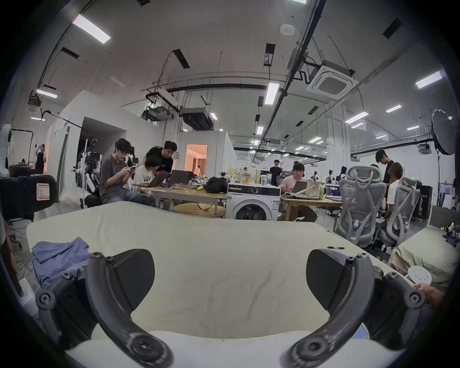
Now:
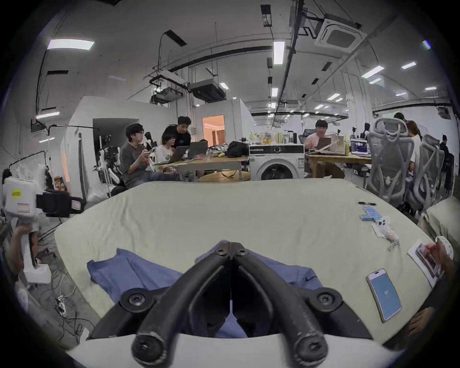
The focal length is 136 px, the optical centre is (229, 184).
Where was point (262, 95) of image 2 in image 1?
[248, 131]
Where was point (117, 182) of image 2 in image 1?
[92, 190]
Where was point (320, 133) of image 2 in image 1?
[297, 176]
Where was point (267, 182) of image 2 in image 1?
[242, 222]
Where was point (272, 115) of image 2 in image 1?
[254, 151]
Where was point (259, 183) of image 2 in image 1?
[234, 222]
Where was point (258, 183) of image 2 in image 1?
[234, 222]
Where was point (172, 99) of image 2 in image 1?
[162, 119]
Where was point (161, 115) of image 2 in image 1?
[148, 131]
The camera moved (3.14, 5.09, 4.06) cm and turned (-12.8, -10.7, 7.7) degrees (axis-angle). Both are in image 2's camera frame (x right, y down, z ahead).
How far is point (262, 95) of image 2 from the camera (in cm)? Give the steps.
In image 1: (248, 131)
Lens distortion: too large to triangulate
Depth by eye ≈ 690.7 cm
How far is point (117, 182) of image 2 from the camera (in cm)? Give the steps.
In image 1: (92, 190)
Lens distortion: too large to triangulate
Depth by eye ≈ 229.2 cm
